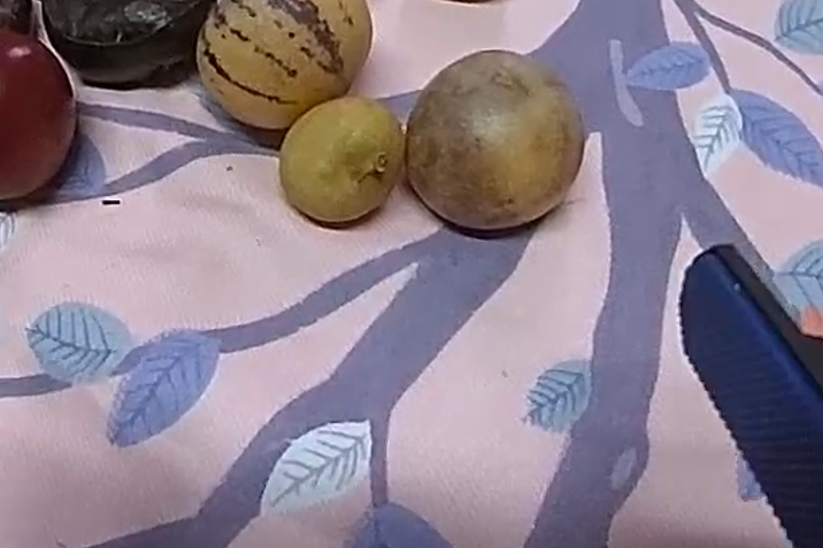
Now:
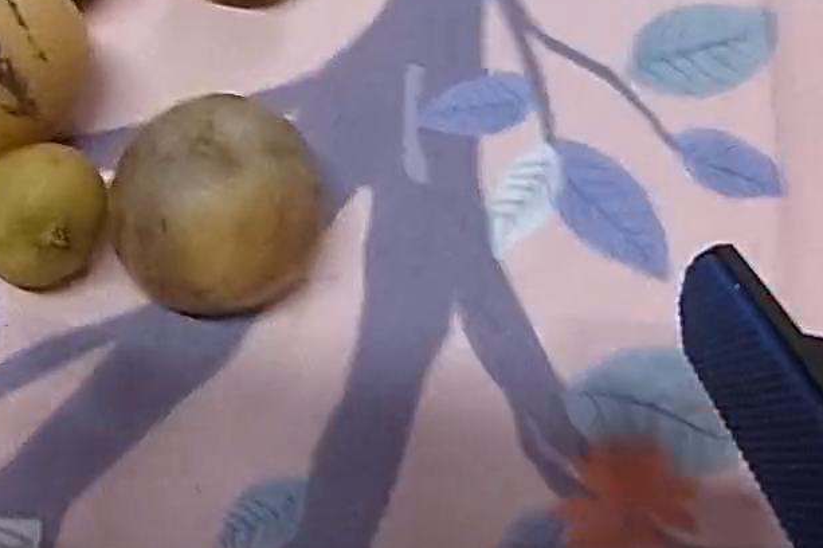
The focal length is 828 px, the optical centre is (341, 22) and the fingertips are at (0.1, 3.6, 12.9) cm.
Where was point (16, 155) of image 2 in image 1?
[329, 105]
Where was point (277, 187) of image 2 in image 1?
[561, 109]
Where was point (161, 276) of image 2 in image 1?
[471, 190]
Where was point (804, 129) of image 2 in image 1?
out of view
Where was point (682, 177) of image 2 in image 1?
out of view
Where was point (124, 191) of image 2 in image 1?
[431, 124]
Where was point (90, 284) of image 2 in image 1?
[387, 218]
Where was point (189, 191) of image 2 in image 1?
[497, 114]
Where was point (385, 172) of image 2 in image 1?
[609, 120]
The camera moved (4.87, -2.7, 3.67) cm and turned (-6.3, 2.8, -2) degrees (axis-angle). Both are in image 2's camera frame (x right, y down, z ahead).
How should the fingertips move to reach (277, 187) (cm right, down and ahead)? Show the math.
Same point in image 1: (561, 109)
Lens distortion: small
Without the rotation = (561, 109) rotated by (6.3, -2.8, 2) degrees = (515, 24)
Parallax in x = 515 - 277 = 238 px
Pixels from centre = 515 - 341 = 174 px
Depth = (focal length × move right - pixels from centre × move ahead) / parallax = (828 × 4.87 - 174 × 3.67) / 238 = (4032.36 - 638.58) / 238 = 3393.78 / 238 = 14.3 cm
Right of the camera = (x - centre x) × depth / focal length = (277 - 341) × 14.3 / 828 = -1.1 cm
Down from the camera = (y - centre y) × depth / focal length = (187 - 22) × 14.3 / 828 = 2.8 cm
Offset = (right, down, depth) - fingertips = (-1.1, 2.8, 14.3) - (0.1, 3.6, 12.9) = (-1.2, -0.8, 1.4) cm
Would closing now pinch that exact spot? maybe
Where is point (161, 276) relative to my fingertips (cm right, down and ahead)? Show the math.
Same point in image 1: (471, 190)
Lens distortion: small
Without the rotation = (471, 190) rotated by (6.3, -2.8, 2) degrees = (424, 100)
Parallax in x = 424 - 161 = 263 px
Pixels from centre = 424 - 341 = 83 px
Depth = (focal length × move right - pixels from centre × move ahead) / parallax = (828 × 4.87 - 83 × 3.67) / 263 = (4032.36 - 304.61) / 263 = 3727.75 / 263 = 14.2 cm
Right of the camera ≈ -3.2 cm
Down from the camera ≈ 4.5 cm
Offset = (right, down, depth) - fingertips = (-3.2, 4.5, 14.2) - (0.1, 3.6, 12.9) = (-3.3, 0.9, 1.3) cm
Would closing now pinch that exact spot? maybe
